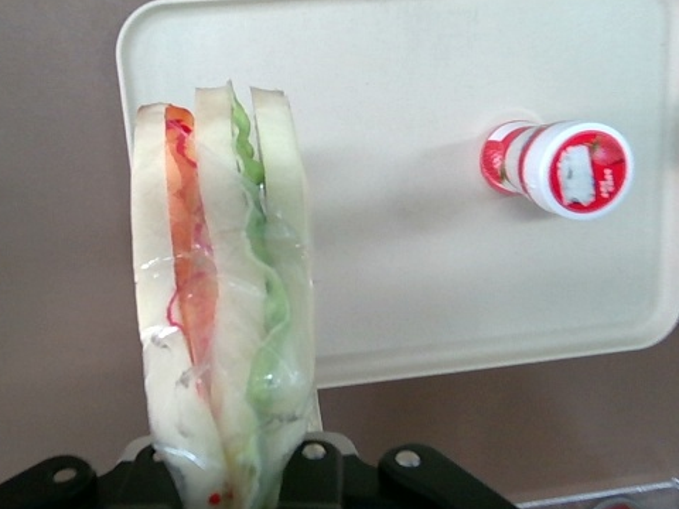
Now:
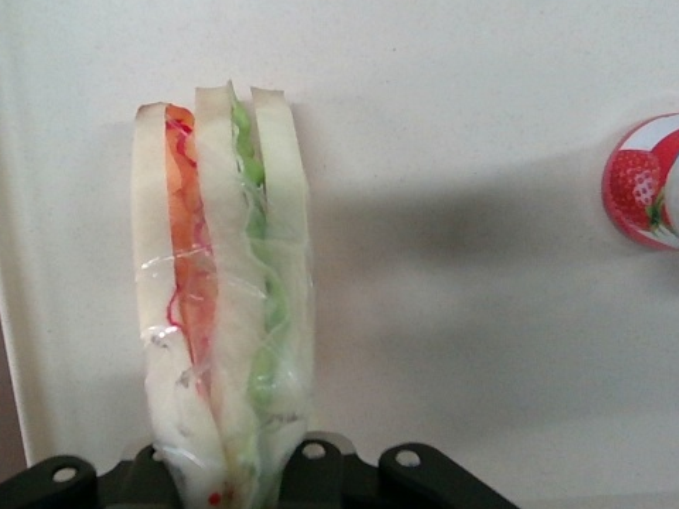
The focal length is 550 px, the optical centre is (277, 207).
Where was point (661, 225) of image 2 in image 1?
[505, 180]
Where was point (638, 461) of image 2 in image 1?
[501, 317]
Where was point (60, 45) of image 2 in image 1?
[176, 78]
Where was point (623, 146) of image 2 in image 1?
[489, 138]
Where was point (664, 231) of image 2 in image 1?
[507, 183]
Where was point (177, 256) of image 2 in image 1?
moved
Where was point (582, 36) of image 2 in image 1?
[468, 77]
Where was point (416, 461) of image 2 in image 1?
on the gripper
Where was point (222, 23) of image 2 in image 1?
[271, 67]
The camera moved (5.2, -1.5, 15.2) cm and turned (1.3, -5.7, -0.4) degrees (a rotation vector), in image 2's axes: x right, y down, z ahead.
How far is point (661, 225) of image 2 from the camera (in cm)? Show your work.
In image 1: (505, 180)
Lens distortion: small
Without the rotation = (505, 180) rotated by (-1.3, 5.7, 0.4) degrees = (572, 193)
Parallax in x = 572 - 661 = -89 px
Pixels from centre = 572 - 277 = 295 px
Depth = (focal length * move right - pixels from centre * move ahead) / parallax = (550 * 5.2 - 295 * 15.2) / (-89) = (2860 - 4484) / (-89) = -1624 / (-89) = 18.2 cm
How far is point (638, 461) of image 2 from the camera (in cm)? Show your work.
In image 1: (501, 317)
Lens distortion: small
Without the rotation = (501, 317) rotated by (-1.3, 5.7, 0.4) degrees = (568, 337)
Parallax in y = 337 - 461 = -124 px
Pixels from centre = 337 - 207 = 130 px
Depth = (focal length * move down - pixels from centre * move ahead) / parallax = (550 * (-1.5) - 130 * 15.2) / (-124) = (-825 - 1976) / (-124) = -2801 / (-124) = 22.6 cm
